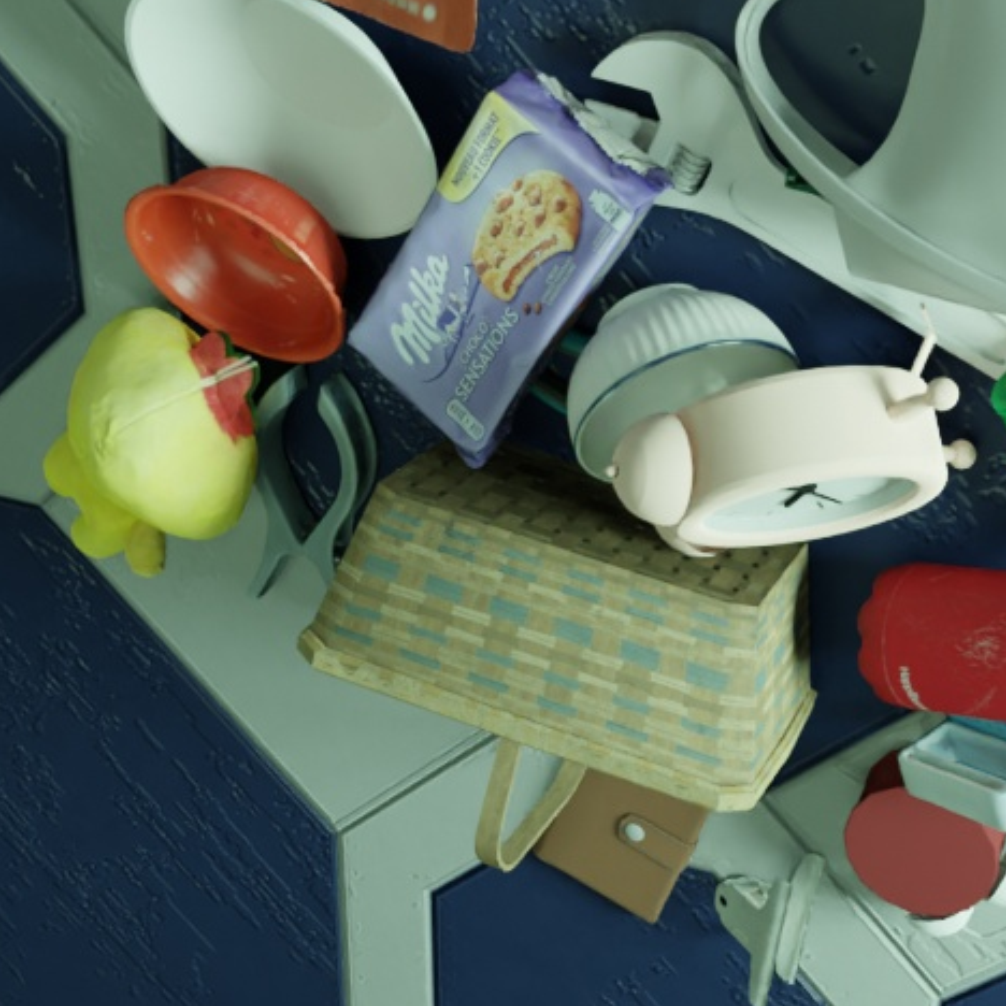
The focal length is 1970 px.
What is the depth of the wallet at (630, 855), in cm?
115.2
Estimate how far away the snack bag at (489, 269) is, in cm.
97.4
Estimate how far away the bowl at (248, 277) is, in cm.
103.4
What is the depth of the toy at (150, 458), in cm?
110.3
